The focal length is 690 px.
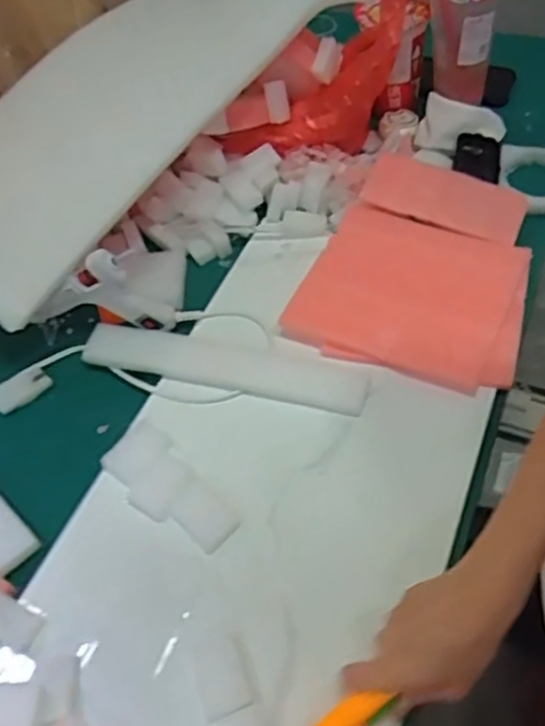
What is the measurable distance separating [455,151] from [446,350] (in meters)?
0.30

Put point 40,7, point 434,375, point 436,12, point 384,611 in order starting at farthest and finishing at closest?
point 40,7 > point 436,12 > point 434,375 > point 384,611

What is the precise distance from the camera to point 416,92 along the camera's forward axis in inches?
33.18

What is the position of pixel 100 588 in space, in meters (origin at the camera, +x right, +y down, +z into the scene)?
(-0.127, 0.168, 0.553)

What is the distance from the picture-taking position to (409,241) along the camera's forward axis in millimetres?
692

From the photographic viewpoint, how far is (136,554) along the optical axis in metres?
0.57

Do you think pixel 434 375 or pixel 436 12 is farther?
pixel 436 12

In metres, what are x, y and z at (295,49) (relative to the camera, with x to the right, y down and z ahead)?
(0.025, -0.336, 0.725)

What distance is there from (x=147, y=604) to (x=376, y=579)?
17.3cm

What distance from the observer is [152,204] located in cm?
78.2

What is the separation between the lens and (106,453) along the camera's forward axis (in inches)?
24.37

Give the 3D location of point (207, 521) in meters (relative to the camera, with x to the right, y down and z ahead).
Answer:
(-0.050, 0.127, 0.581)

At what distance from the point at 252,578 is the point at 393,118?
56.6cm

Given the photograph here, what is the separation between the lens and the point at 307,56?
74.1 cm

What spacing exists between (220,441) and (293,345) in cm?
11.6

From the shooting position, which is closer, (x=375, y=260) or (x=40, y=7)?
(x=375, y=260)

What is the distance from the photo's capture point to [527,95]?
0.86m

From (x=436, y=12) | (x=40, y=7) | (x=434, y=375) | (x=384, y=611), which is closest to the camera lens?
(x=384, y=611)

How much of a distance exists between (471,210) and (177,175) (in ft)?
1.07

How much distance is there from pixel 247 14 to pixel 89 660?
23.64 inches

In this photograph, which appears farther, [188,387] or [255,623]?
[188,387]

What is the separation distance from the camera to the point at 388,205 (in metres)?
0.72

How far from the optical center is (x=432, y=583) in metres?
0.45
